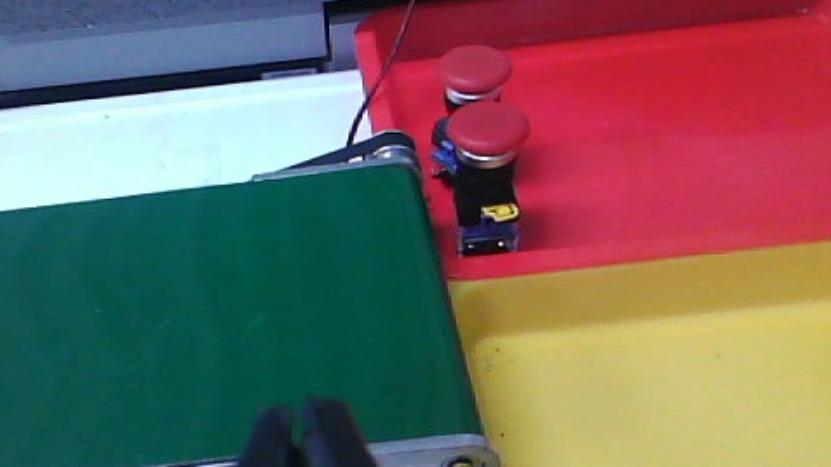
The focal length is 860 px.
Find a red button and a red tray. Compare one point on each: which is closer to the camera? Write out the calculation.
Red button: pixel (485, 128), depth: about 40.1 cm
Red tray: pixel (687, 96), depth: about 52.6 cm
Compare the depths: 40.1 < 52.6
Closer: red button
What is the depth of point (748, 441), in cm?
35.3
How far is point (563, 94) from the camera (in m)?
0.541
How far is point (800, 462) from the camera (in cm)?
34.5
